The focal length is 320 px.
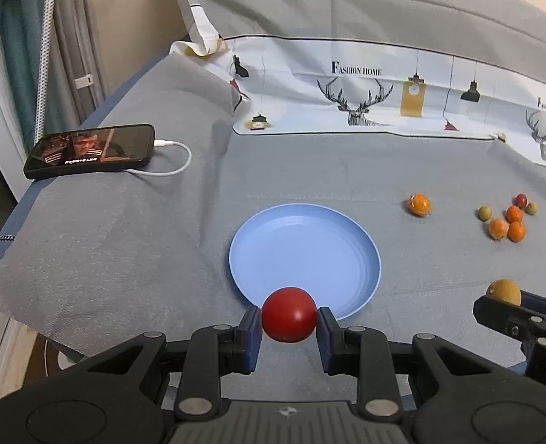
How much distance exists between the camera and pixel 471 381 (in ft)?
0.192

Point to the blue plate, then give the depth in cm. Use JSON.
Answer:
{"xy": [257, 230], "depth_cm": 45.6}

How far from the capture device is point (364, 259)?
428 millimetres

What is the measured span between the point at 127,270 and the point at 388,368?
262mm

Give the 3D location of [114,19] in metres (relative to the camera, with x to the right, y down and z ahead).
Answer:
(-0.522, -0.658, 0.781)

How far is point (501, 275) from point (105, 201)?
0.570 meters

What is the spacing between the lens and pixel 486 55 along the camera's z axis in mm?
603

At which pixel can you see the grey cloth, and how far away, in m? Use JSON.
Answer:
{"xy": [151, 230], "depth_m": 0.321}

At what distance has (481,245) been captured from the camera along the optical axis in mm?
464

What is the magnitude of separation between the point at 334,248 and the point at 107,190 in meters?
0.307

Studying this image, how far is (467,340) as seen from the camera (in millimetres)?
346

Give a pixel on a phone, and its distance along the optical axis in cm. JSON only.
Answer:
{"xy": [91, 151], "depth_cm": 31.9}

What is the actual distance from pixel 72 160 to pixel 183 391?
337mm

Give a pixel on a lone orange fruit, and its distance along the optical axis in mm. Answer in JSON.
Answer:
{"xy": [420, 205], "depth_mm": 500}

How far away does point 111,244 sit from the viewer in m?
0.272

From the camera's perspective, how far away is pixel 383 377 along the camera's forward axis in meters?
0.069

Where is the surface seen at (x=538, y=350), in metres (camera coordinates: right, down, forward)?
(0.120, 0.057, 0.097)

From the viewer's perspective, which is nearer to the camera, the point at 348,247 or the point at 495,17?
the point at 348,247

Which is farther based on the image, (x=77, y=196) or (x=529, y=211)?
(x=529, y=211)

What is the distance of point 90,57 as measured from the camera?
0.792 meters
